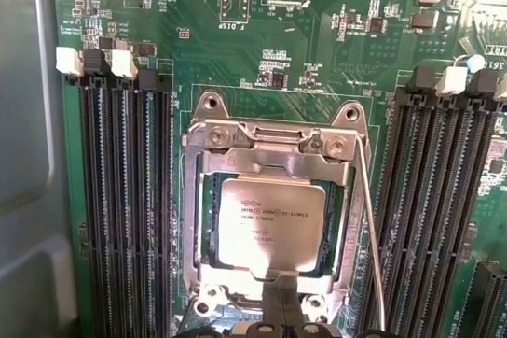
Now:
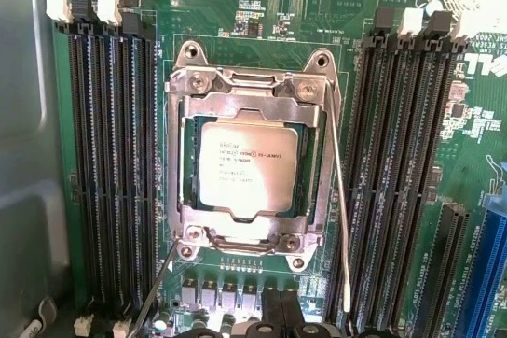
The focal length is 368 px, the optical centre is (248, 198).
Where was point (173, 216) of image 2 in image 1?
[189, 271]
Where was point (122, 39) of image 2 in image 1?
[136, 91]
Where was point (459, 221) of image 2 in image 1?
[496, 283]
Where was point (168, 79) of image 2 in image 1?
[185, 132]
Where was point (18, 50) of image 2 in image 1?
[25, 106]
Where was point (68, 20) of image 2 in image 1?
[79, 73]
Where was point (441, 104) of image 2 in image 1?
[480, 160]
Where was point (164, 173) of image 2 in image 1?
[180, 227]
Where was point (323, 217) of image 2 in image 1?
[349, 274]
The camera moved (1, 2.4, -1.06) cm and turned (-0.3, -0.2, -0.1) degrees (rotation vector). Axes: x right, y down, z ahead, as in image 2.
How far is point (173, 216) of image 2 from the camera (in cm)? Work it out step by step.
Match in image 1: (189, 271)
Lens distortion: small
Corrected for the turn = (189, 271) rotated by (0.3, 0.2, 0.1) degrees = (190, 269)
Disparity in y = 269 − 216 = 53 px
Pixels from centre = 269 − 198 = 71 px
Depth = (focal length × move down − pixels from centre × move ahead) ÷ disparity = (368 × 2.4 − 71 × (-1.06)) ÷ 53 = (883.2 − (-75.26)) ÷ 53 = 958.46 ÷ 53 = 18.1 cm
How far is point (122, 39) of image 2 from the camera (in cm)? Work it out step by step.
Match in image 1: (136, 91)
Lens distortion: small
Corrected for the turn = (136, 91) rotated by (0.3, 0.2, 0.1) degrees = (137, 89)
Disparity in y = 89 − 39 = 50 px
Pixels from centre = 89 − 198 = -109 px
Depth = (focal length × move down − pixels from centre × move ahead) ÷ disparity = (368 × 2.4 − (-109) × (-1.06)) ÷ 50 = (883.2 − 115.54) ÷ 50 = 767.66 ÷ 50 = 15.4 cm
